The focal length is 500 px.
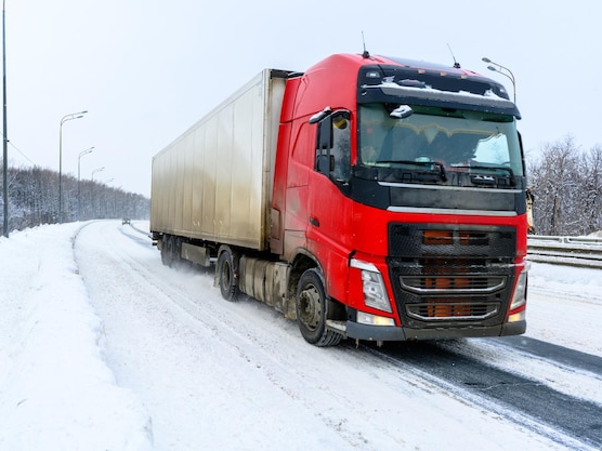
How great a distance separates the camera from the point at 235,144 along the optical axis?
8849 mm

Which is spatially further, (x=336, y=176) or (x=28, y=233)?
(x=28, y=233)

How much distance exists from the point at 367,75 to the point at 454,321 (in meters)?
2.77

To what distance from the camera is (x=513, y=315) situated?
210 inches

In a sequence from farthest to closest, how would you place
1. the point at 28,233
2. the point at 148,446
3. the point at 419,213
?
the point at 28,233
the point at 419,213
the point at 148,446

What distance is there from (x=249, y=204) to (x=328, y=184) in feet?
8.58

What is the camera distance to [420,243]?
16.3ft

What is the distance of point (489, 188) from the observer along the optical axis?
17.1ft

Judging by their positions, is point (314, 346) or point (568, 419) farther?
point (314, 346)

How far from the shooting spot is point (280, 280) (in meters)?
6.91

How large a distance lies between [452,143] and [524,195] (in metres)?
1.01

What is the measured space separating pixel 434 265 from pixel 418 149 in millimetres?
1222

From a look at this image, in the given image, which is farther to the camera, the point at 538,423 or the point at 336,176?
the point at 336,176

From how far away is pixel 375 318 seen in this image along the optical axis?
16.4 ft

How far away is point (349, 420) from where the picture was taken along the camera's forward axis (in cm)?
374

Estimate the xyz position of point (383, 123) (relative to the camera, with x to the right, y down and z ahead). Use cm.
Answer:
(87, -107, 524)

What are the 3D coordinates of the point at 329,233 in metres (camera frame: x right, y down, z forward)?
(0.32, 0.08, 5.56)

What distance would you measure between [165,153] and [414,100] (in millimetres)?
12969

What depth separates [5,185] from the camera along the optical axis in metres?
22.5

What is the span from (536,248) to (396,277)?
16554 mm

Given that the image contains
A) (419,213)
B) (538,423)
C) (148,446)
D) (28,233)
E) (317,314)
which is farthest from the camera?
(28,233)

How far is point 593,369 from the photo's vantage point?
16.7ft

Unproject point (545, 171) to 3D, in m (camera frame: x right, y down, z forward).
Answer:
(28.66, -6.36, 57.77)
